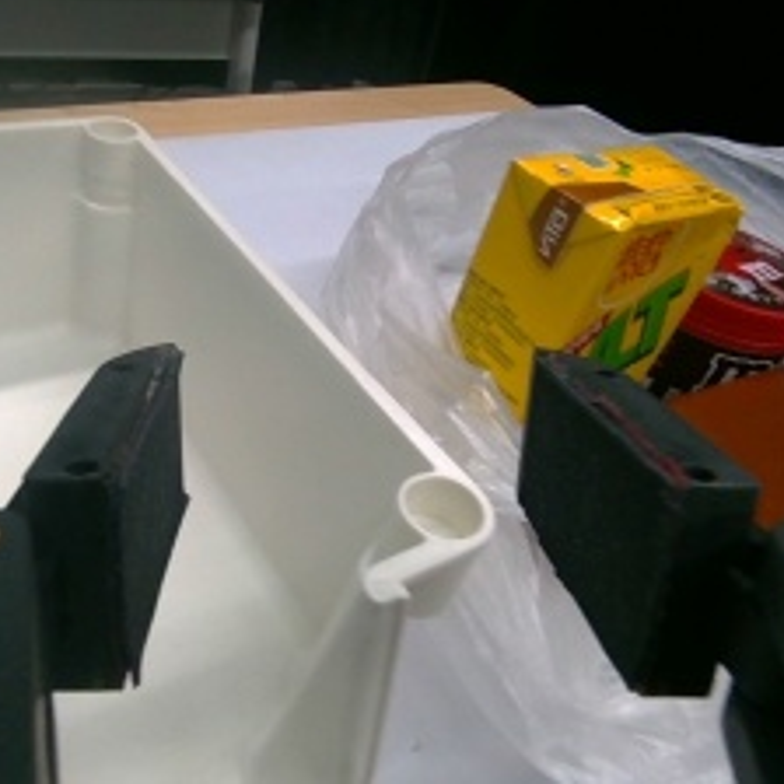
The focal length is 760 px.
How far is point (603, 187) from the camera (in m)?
0.211
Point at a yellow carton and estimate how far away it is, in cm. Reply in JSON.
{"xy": [610, 225], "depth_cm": 19.6}
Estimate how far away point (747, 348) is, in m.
0.253
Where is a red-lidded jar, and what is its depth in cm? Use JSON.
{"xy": [750, 320], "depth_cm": 24.7}
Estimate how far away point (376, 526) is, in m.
0.174
